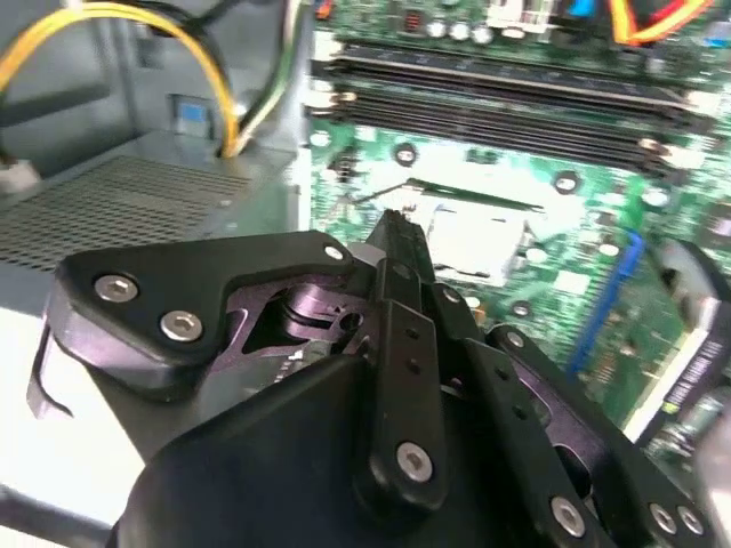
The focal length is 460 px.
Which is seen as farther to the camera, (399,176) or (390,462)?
(399,176)

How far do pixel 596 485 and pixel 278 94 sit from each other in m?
0.196

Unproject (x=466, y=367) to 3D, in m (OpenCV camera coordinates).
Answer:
(0.022, 0.020, 0.097)

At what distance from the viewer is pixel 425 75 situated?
0.186 meters

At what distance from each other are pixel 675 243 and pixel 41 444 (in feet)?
0.849

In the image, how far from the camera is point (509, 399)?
0.087 m

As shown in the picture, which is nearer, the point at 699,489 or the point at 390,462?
the point at 390,462

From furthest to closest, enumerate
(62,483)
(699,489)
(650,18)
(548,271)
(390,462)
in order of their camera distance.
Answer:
(699,489) > (548,271) > (62,483) > (650,18) > (390,462)

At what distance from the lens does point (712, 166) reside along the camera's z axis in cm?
18.7

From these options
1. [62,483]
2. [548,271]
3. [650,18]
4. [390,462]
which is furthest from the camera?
[548,271]

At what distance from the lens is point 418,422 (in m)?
0.070

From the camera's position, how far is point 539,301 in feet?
0.800

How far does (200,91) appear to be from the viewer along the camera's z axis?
239mm

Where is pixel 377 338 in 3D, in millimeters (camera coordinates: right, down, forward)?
(3, 13, 89)

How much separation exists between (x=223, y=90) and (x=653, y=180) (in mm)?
190

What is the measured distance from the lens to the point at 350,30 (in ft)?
0.638

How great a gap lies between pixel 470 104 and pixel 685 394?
143 millimetres

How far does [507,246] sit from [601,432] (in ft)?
0.457

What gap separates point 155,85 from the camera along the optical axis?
0.794 ft

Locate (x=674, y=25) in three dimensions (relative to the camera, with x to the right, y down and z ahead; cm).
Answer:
(9.6, -7.6, 13.8)

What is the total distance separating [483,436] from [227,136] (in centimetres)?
18.3

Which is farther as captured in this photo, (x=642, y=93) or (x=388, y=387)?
(x=642, y=93)

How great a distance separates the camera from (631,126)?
186 millimetres
